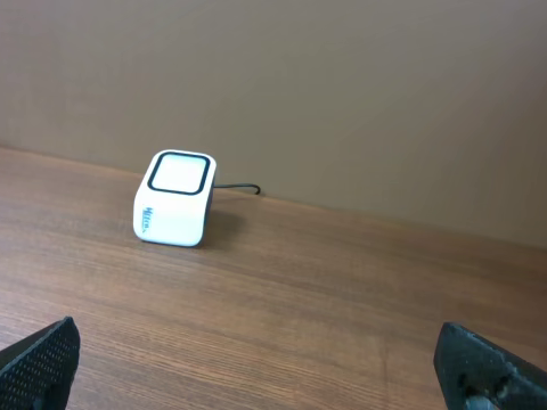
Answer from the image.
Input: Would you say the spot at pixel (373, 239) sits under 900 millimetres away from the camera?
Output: Yes
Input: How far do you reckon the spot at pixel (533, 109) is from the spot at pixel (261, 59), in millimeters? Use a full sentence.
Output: In the real scene, the spot at pixel (533, 109) and the spot at pixel (261, 59) are separated by 391 millimetres, point to point.
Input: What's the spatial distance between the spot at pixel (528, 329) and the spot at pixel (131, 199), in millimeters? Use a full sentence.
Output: A string stretched from the spot at pixel (528, 329) to the spot at pixel (131, 199) would measure 543 millimetres.
